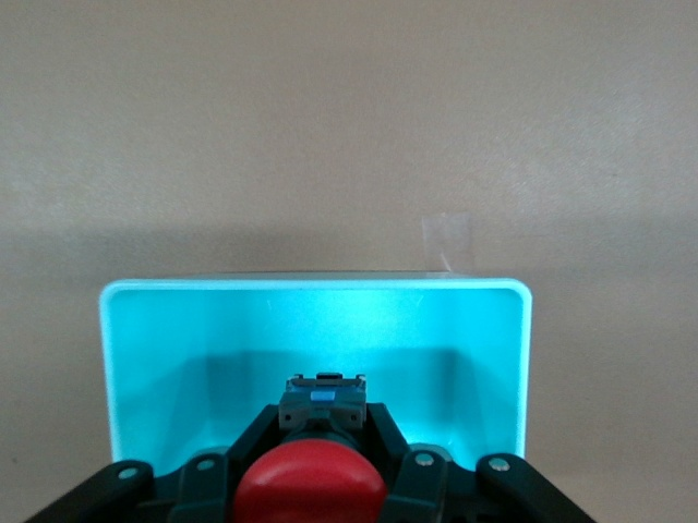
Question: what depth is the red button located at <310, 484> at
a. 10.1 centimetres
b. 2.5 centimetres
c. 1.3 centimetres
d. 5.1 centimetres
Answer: a

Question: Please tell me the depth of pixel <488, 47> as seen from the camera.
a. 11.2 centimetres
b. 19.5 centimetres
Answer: b

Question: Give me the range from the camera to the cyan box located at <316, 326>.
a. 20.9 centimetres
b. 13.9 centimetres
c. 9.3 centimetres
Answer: a

